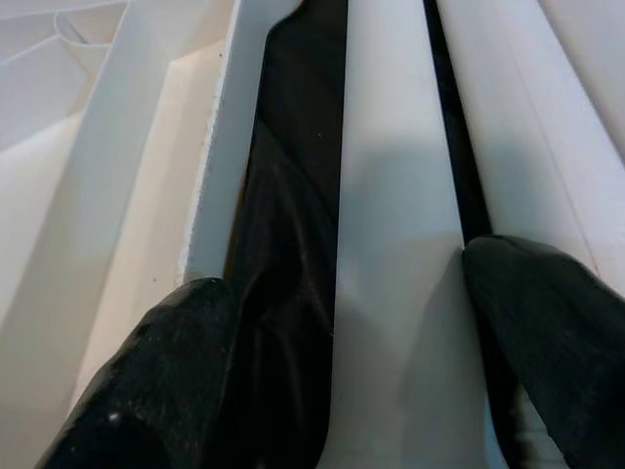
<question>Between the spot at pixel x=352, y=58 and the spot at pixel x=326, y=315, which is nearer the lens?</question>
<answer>the spot at pixel x=326, y=315</answer>
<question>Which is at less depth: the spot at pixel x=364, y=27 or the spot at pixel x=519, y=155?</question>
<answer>the spot at pixel x=519, y=155</answer>
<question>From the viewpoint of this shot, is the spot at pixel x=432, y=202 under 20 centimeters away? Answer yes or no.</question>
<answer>yes</answer>
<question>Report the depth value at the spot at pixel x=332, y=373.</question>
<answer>10.2 centimeters</answer>
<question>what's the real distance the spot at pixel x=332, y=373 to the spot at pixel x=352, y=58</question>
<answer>12.1 centimeters</answer>
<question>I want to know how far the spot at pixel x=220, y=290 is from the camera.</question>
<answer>9.3 centimeters</answer>
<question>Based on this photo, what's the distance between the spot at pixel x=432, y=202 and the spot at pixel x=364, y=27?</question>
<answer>9.0 centimeters</answer>
